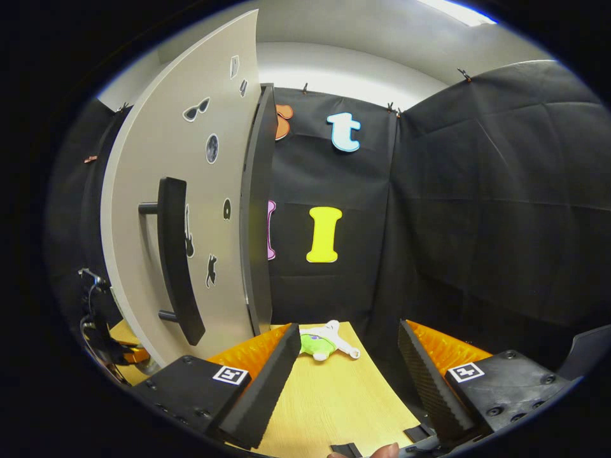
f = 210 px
Prompt: How far from the camera would you say the small stuffed toy near column 324, row 342 is?
Response: 23.5 inches.

Prompt: Tell me which of the point at column 245, row 187 and the point at column 372, row 298 sits nearer to the lens.
Response: The point at column 245, row 187.

Prompt: what is distance of the point at column 285, row 175 to the camera
Response: 36.8 inches.

Prompt: how much deeper in the frame is the point at column 252, row 207 than the point at column 206, row 156
Response: 10.1 inches.

Prompt: Compute the depth of the point at column 366, row 97 in camera coordinates.
Response: 39.8 inches.

